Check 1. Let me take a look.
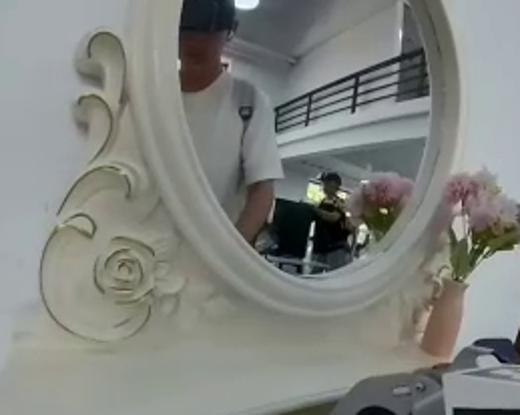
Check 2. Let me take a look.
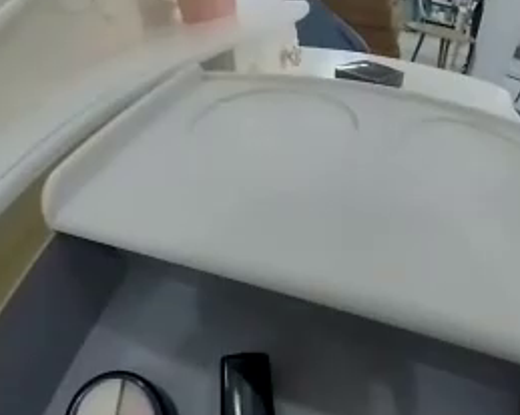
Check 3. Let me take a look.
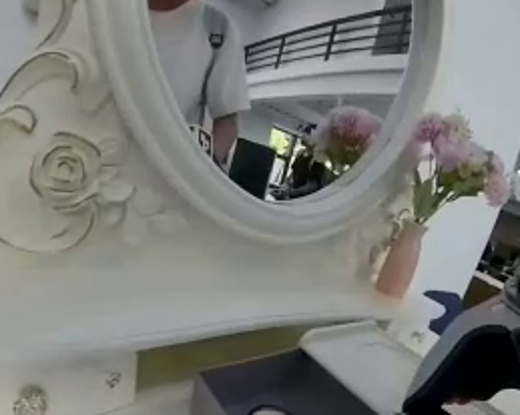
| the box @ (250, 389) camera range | 10 inches |
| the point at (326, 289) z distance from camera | 17 inches |
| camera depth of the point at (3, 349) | 5 inches |
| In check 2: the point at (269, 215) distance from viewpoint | 4 inches |
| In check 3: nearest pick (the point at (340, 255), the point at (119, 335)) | the point at (119, 335) |
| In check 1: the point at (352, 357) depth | 15 inches |
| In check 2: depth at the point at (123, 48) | 10 inches |
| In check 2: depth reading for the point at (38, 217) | 5 inches |
